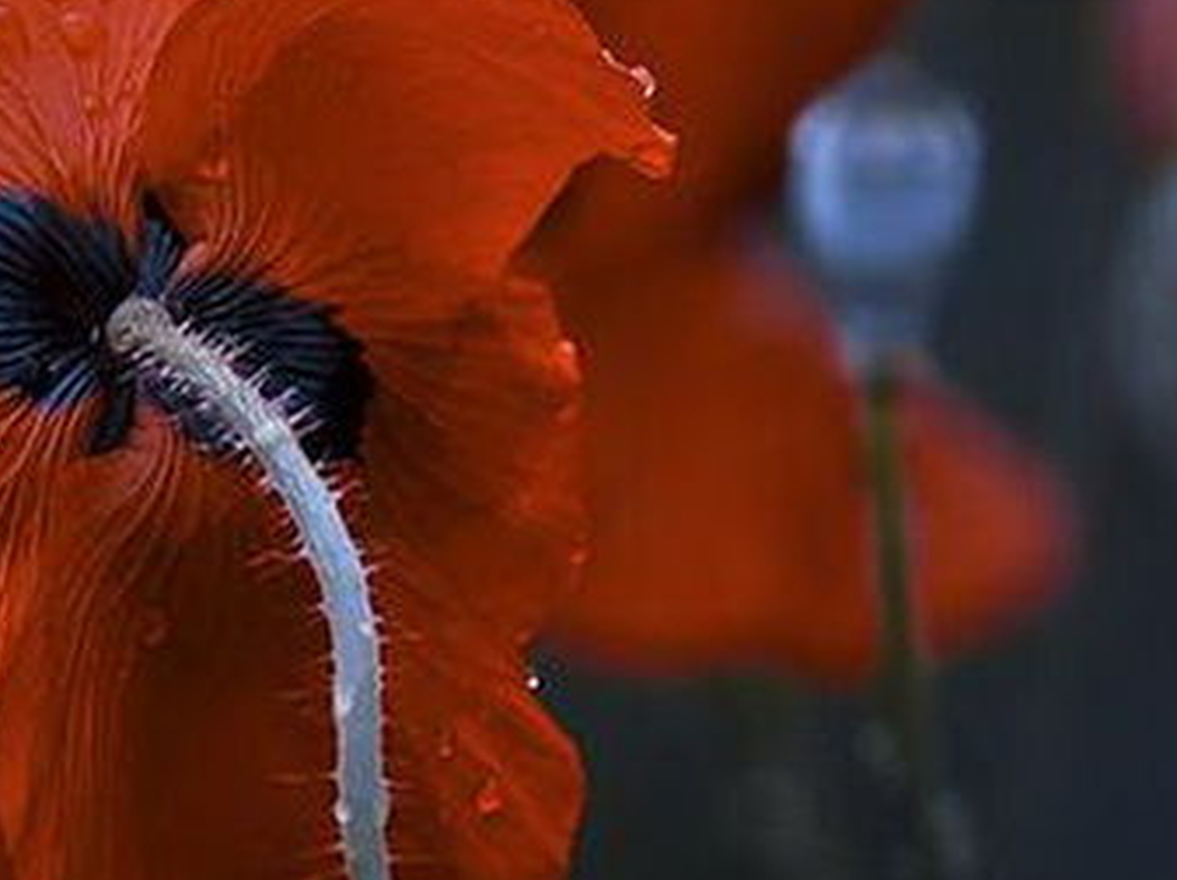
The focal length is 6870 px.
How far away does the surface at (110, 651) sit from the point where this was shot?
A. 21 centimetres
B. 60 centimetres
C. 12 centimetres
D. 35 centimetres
D.
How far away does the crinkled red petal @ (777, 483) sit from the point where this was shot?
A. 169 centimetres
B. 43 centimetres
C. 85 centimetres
B.
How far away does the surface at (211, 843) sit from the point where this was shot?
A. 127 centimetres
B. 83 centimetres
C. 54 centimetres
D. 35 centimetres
D.
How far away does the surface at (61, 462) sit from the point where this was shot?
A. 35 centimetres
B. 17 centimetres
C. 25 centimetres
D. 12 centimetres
A.
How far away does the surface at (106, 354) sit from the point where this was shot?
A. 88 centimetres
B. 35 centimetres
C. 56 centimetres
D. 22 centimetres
B.
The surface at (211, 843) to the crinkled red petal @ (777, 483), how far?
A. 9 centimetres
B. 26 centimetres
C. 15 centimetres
A.
